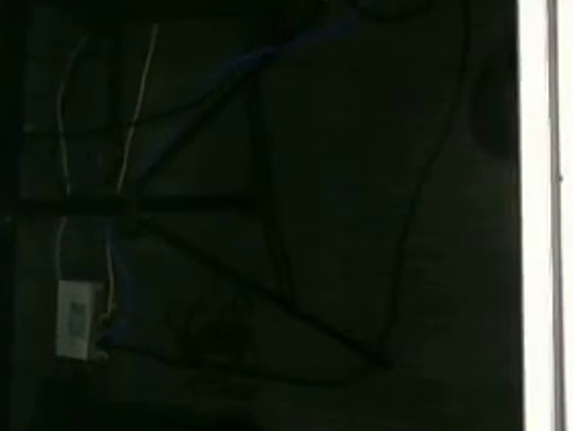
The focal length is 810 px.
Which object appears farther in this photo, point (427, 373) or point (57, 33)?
point (57, 33)

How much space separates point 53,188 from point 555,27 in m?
1.42

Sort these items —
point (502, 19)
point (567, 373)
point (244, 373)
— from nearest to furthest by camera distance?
point (567, 373) → point (502, 19) → point (244, 373)

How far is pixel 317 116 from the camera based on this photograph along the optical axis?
4.191 ft

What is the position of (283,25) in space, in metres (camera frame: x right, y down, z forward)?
(-0.004, -0.312, 1.311)

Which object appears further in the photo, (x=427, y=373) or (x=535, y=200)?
(x=427, y=373)

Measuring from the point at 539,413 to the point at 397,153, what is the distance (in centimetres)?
87.8

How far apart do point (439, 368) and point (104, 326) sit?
674mm

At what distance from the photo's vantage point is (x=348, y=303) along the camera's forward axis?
49.39 inches

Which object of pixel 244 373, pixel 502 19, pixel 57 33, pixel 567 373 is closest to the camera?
pixel 567 373

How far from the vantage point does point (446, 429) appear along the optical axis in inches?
45.92

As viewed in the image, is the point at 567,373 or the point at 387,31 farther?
the point at 387,31

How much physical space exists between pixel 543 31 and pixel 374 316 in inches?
36.30

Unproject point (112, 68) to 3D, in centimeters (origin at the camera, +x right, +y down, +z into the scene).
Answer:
(-32.5, -27.9, 153.9)

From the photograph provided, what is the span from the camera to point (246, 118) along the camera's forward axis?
1.36 meters

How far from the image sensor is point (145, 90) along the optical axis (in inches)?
58.64

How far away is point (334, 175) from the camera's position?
4.151ft

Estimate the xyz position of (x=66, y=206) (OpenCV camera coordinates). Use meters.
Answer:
(-0.294, -0.014, 1.113)

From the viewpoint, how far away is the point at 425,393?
118.4cm

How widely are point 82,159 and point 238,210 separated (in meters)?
0.39

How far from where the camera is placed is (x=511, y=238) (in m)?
1.11

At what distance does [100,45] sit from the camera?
61.29 inches

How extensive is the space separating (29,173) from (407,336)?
88.4 cm
